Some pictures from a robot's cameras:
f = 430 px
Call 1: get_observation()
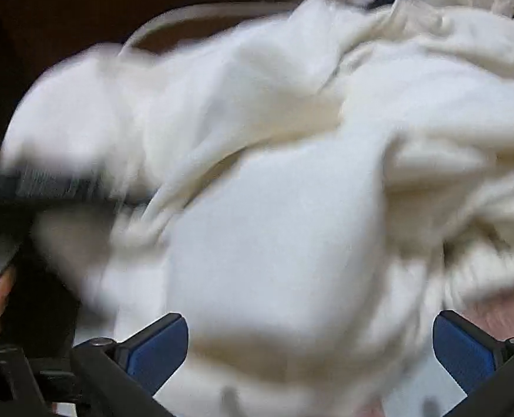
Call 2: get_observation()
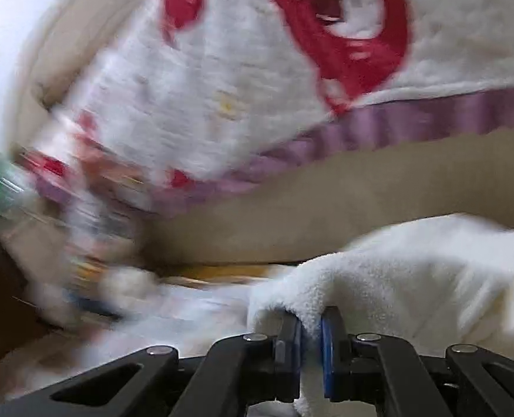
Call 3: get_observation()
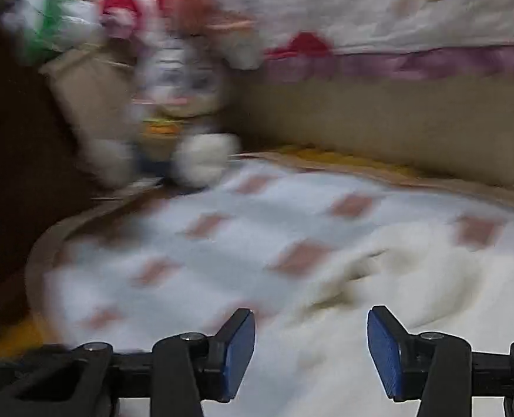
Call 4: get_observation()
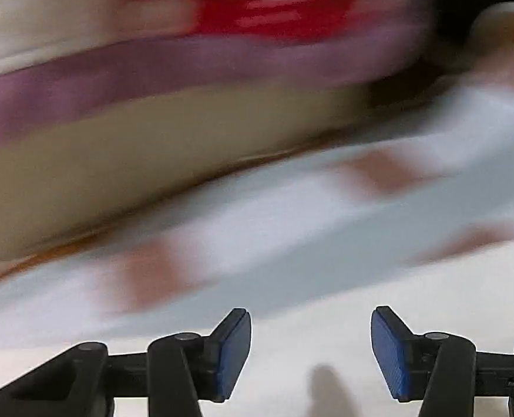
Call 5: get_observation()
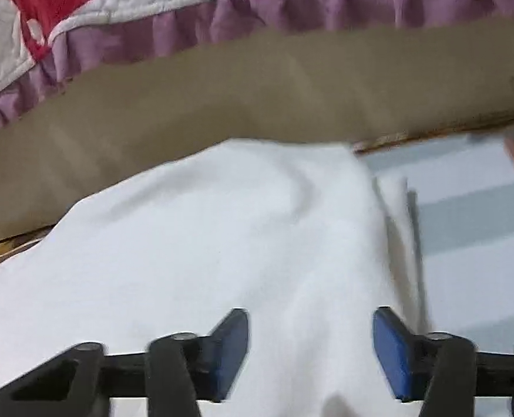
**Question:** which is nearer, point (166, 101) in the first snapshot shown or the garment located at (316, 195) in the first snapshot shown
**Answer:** The closer one is the garment located at (316, 195) in the first snapshot shown.

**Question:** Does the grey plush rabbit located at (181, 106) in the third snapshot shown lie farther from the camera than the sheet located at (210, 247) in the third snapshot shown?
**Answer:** yep

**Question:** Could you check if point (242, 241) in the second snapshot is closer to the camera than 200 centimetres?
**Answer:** yep

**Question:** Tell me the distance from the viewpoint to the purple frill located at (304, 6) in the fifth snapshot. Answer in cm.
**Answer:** I'd estimate 37.8 centimetres.

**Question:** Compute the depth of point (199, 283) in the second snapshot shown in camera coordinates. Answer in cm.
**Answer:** I'd say 88.1 centimetres.

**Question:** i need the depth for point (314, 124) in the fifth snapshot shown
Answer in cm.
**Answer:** Maybe 46.9 centimetres.

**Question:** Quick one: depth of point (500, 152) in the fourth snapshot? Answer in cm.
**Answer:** Its depth is about 33.3 centimetres.

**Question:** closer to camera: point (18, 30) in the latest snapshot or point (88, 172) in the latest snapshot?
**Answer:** point (18, 30) in the latest snapshot

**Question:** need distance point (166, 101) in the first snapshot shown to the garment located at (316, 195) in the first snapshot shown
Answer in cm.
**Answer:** Around 17.7 centimetres, point to point.

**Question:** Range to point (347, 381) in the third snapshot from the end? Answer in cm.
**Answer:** Roughly 41.3 centimetres.

